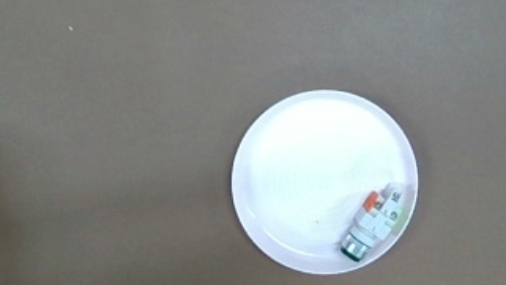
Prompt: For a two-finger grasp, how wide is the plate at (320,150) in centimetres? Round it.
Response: 18 cm

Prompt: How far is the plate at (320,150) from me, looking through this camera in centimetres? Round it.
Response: 62 cm

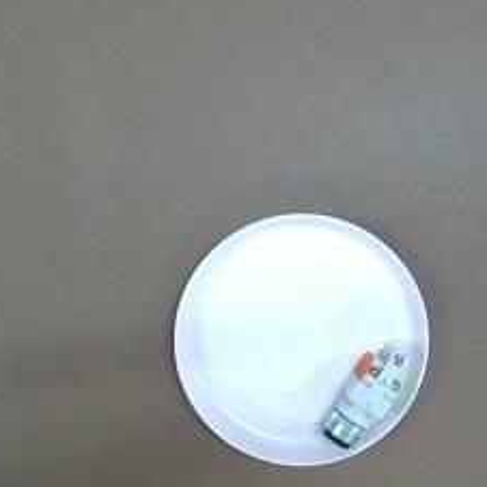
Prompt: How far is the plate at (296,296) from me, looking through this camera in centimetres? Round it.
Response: 62 cm

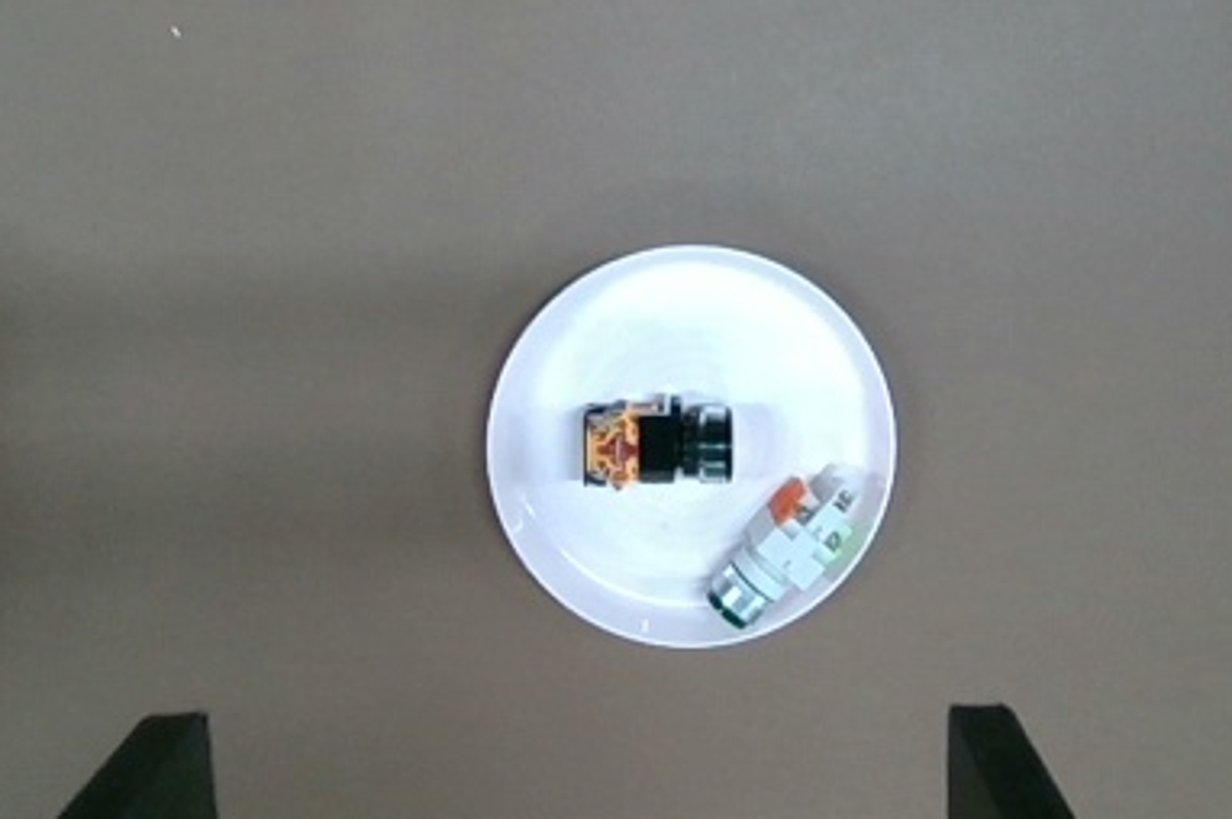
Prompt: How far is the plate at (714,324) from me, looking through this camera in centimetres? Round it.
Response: 57 cm

